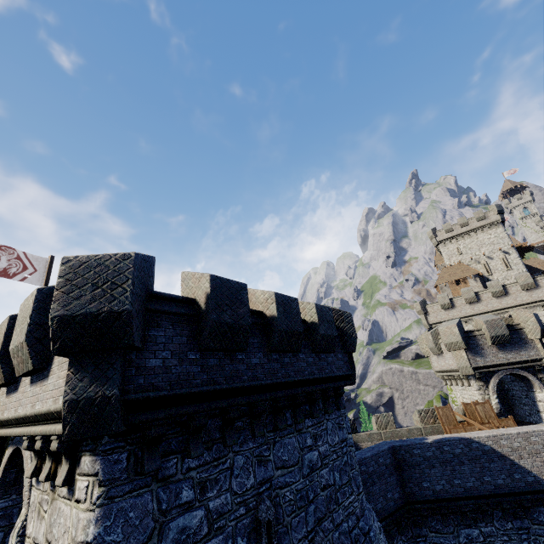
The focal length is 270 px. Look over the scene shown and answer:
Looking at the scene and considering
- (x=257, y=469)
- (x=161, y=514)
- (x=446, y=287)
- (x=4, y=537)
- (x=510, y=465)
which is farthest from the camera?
(x=446, y=287)

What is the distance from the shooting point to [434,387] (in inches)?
2648

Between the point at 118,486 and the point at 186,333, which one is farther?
the point at 186,333

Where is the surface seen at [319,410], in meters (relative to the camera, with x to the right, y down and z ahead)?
(1.74, 5.11, 10.01)

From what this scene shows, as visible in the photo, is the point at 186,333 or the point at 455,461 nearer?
the point at 186,333

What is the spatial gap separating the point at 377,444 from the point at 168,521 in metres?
14.2

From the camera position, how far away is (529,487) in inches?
542

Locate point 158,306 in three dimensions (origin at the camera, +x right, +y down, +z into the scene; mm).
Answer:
(-2446, 742, 5863)

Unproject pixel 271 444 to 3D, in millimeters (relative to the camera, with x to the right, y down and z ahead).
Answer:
(-12, 4882, 7715)

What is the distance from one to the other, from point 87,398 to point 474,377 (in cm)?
2419

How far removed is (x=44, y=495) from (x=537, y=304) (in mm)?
45544

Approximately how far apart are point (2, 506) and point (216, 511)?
269 inches

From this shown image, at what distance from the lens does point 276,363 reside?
8.33 m

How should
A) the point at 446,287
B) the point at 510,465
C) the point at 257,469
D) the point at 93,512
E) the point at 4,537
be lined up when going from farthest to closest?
1. the point at 446,287
2. the point at 510,465
3. the point at 4,537
4. the point at 257,469
5. the point at 93,512

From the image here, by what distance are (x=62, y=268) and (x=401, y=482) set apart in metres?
18.4

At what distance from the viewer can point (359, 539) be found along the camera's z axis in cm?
927

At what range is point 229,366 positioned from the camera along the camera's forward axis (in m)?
6.86

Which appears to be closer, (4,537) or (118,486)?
(118,486)

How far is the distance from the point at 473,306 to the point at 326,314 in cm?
3574

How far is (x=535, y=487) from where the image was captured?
13727 millimetres

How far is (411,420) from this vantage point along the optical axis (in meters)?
71.9

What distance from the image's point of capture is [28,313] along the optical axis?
6.11 meters

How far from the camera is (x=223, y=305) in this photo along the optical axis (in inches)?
264
